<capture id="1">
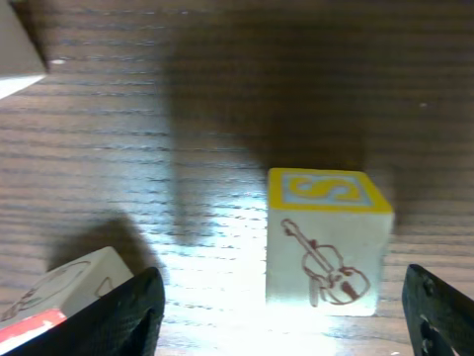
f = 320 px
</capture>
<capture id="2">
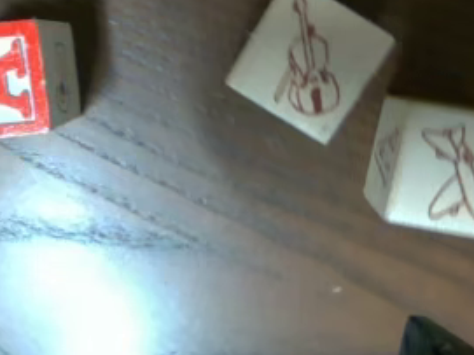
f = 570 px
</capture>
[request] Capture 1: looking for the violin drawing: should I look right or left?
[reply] right
